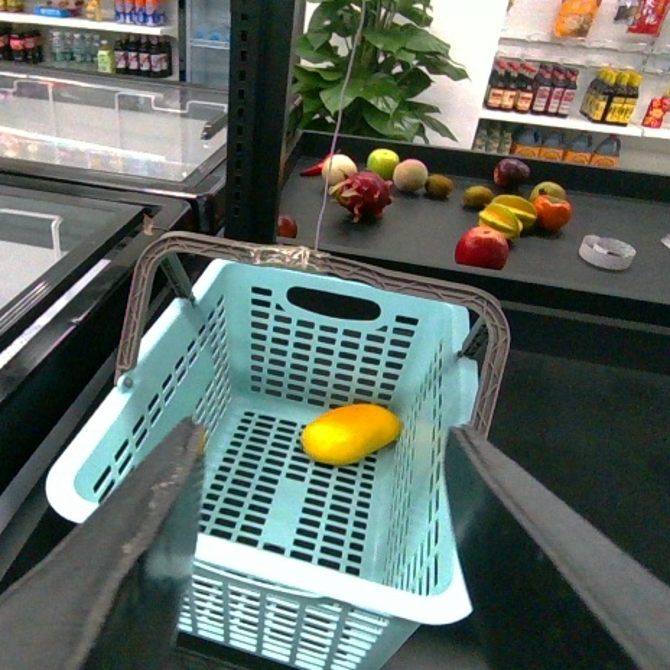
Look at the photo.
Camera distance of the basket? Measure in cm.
The camera is 71.9 cm from the basket.
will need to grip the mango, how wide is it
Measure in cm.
About 6.5 cm.
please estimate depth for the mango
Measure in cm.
Roughly 64.7 cm from the viewpoint.
